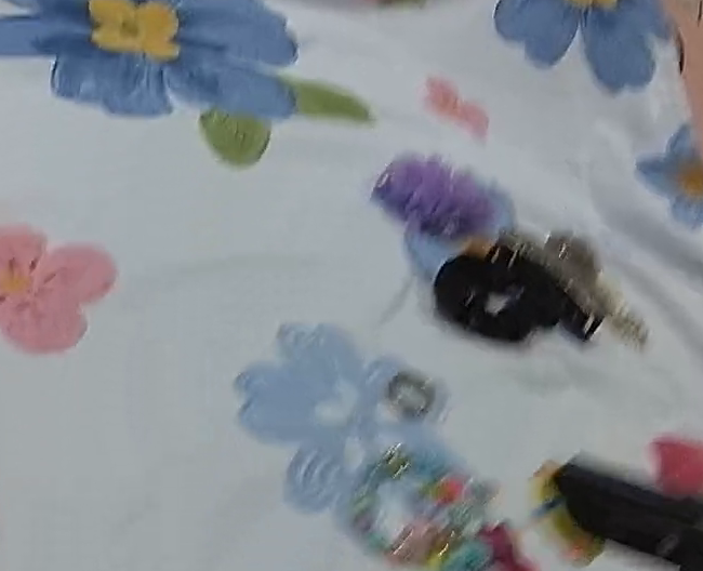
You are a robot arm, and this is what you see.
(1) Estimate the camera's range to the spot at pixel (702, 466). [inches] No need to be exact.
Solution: About 15 inches from the camera.
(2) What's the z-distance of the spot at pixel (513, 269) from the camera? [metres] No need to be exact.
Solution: Looks like 0.42 metres.
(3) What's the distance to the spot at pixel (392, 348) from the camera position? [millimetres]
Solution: 338 millimetres.
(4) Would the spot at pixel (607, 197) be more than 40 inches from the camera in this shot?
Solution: no
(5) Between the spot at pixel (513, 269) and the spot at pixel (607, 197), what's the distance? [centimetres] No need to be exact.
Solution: Just about 32 centimetres.
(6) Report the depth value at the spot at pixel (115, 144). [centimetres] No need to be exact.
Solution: Estimated at 38 centimetres.
